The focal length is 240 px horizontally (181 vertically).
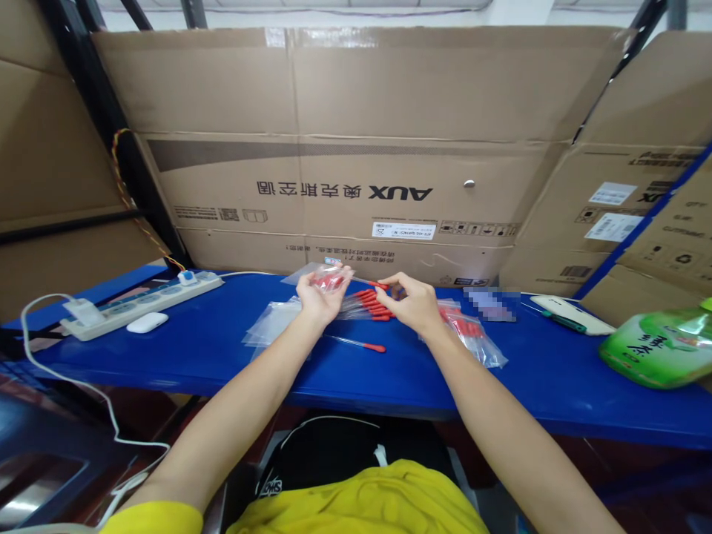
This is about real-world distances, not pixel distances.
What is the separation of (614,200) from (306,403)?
0.837m

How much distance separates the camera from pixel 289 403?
0.446 metres

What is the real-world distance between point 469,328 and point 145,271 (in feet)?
2.672

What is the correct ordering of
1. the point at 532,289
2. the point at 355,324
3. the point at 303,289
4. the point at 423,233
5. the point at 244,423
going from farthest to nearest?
1. the point at 532,289
2. the point at 423,233
3. the point at 355,324
4. the point at 303,289
5. the point at 244,423

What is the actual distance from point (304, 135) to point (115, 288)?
63.2 cm

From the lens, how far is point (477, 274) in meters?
0.658

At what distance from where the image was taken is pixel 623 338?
16.20 inches

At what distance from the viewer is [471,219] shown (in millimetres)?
548

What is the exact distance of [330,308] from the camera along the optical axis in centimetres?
42.0

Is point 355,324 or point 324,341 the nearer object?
point 324,341

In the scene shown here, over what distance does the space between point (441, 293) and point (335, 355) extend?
421 mm

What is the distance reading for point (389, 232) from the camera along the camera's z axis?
574 millimetres

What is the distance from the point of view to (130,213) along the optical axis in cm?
54.9

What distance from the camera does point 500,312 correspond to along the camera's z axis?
57.2 cm

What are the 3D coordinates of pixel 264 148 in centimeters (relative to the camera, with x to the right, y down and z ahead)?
(-18.8, -32.1, 48.3)

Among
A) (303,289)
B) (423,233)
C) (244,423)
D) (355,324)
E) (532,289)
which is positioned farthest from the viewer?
(532,289)

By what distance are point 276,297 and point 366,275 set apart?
0.277 m

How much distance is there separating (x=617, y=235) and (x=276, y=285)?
87.0cm

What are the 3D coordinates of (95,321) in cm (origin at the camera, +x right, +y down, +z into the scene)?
(-47.5, 13.2, 41.6)

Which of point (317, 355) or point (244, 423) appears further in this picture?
point (317, 355)

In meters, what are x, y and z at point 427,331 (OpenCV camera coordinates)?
(0.110, 0.131, 0.365)

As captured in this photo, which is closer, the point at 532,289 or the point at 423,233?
the point at 423,233

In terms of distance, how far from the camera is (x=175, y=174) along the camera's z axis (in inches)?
21.13
